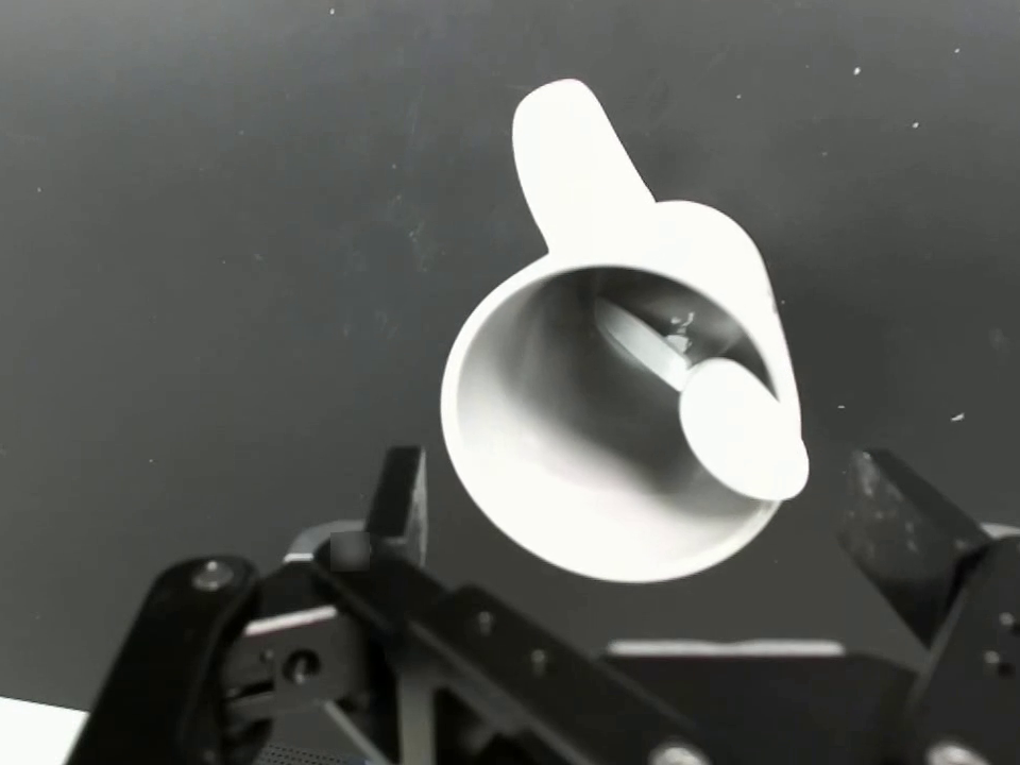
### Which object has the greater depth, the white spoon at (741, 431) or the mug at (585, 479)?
The mug

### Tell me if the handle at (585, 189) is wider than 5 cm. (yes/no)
No

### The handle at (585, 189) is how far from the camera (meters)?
0.197 m

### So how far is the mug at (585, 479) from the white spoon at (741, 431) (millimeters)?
63 mm

